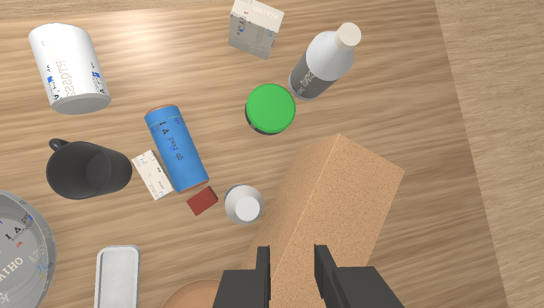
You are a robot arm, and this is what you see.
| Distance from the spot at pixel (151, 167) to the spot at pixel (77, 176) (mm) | 101 |
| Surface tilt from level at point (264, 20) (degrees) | 0 |
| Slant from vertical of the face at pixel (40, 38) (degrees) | 71 |
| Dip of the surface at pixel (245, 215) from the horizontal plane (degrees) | 0 |
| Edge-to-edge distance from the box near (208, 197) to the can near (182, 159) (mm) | 5 |
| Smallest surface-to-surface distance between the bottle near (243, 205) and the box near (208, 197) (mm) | 10 |
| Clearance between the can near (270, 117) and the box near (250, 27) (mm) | 53 |
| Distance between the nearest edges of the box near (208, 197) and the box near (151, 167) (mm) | 27 |
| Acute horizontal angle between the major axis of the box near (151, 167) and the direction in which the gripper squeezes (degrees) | 61 |
